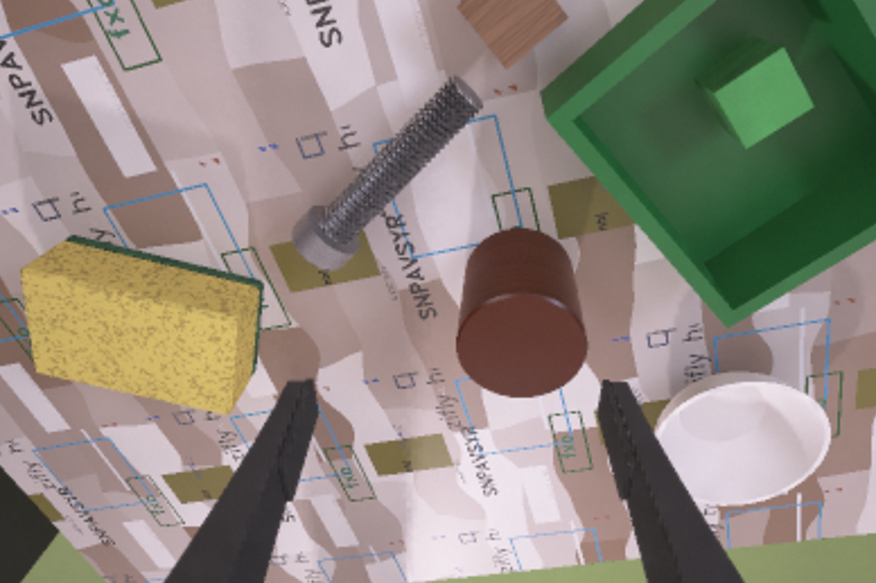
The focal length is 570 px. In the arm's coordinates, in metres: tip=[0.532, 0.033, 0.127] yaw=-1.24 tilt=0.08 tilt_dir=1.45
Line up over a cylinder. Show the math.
Cylinder: pixel (520, 315)
Where the gripper would land: (480, 194)
Error right in the image ≈ 0.020 m
Error up in the image ≈ -0.028 m
Image right, in the arm's axes = (cos(yaw), sin(yaw)) = (cos(-1.24), sin(-1.24)) = (0.325, -0.946)
Image up, in the arm's axes = (-sin(yaw), cos(yaw)) = (0.946, 0.325)
Move = error right × image right + error up × image up = 0.020 × (0.325, -0.946) + (-0.028) × (0.946, 0.325) = (-0.020, -0.028) m
Target = tip + move = (0.532, 0.033) + (-0.020, -0.028) = (0.512, 0.005) m
Distance to move = √((-0.020)² + (-0.028)²) = 0.034 m
Lined up before the move (within 0.02 m)? 0.034 ≥ 0.02, so no
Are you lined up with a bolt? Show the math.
Bolt: pixel (384, 177)
Where the gripper would land: (480, 194)
Error right in the image ≈ -0.043 m
Error up in the image ≈ 0.016 m
Image right, in the arm's axes = (cos(yaw), sin(yaw)) = (cos(-1.24), sin(-1.24)) = (0.325, -0.946)
Image up, in the arm's axes = (-sin(yaw), cos(yaw)) = (0.946, 0.325)
Move = error right × image right + error up × image up = -0.043 × (0.325, -0.946) + 0.016 × (0.946, 0.325) = (0.001, 0.046) m
Target = tip + move = (0.532, 0.033) + (0.001, 0.046) = (0.533, 0.079) m
Distance to move = √(0.001² + 0.046²) = 0.046 m
Lined up (within 0.02 m)? 0.046 ≥ 0.02, so no
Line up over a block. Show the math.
Block: pixel (513, 10)
Where the gripper would land: (480, 194)
Error right in the image ≈ 0.010 m
Error up in the image ≈ 0.088 m
Image right, in the arm's axes = (cos(yaw), sin(yaw)) = (cos(-1.24), sin(-1.24)) = (0.325, -0.946)
Image up, in the arm's axes = (-sin(yaw), cos(yaw)) = (0.946, 0.325)
Move = error right × image right + error up × image up = 0.010 × (0.325, -0.946) + 0.088 × (0.946, 0.325) = (0.086, 0.019) m
Target = tip + move = (0.532, 0.033) + (0.086, 0.019) = (0.618, 0.052) m
Distance to move = √(0.086² + 0.019²) = 0.088 m
Lined up before the move (within 0.02 m)? 0.088 ≥ 0.02, so no
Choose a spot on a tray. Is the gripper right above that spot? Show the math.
Tray: pixel (798, 172)
Where the gripper would land: (480, 194)
Error right in the image ≈ 0.149 m
Error up in the image ≈ 0.020 m
Image right, in the arm's axes = (cos(yaw), sin(yaw)) = (cos(-1.24), sin(-1.24)) = (0.325, -0.946)
Image up, in the arm's axes = (-sin(yaw), cos(yaw)) = (0.946, 0.325)
Move = error right × image right + error up × image up = 0.149 × (0.325, -0.946) + 0.020 × (0.946, 0.325) = (0.067, -0.134) m
Target = tip + move = (0.532, 0.033) + (0.067, -0.134) = (0.599, -0.101) m
Distance to move = √(0.067² + (-0.134)²) = 0.150 m
Lined up (within 0.02 m)? 0.150 ≥ 0.02, so no
